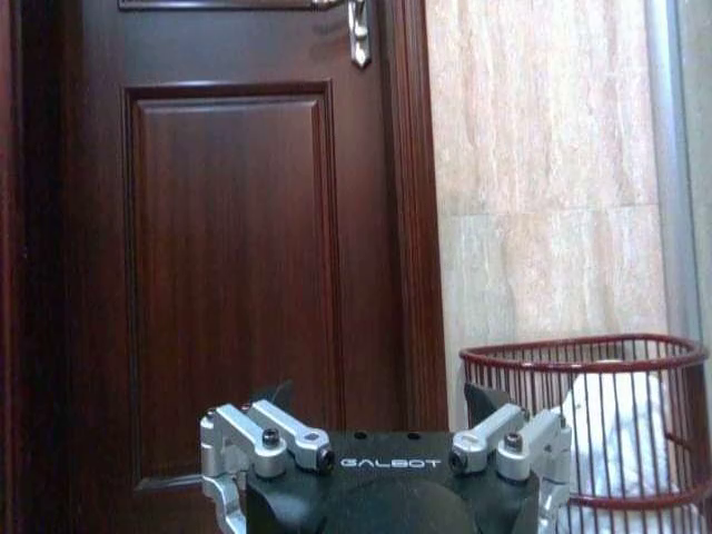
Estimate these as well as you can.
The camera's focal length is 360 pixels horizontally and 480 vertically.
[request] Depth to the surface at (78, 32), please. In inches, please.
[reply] 29.7 in
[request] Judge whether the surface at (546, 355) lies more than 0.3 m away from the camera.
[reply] Yes
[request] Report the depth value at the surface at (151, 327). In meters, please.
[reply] 0.752 m
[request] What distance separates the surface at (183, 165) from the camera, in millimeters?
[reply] 772 mm
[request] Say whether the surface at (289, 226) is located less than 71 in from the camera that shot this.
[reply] Yes
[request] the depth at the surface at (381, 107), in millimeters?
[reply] 818 mm
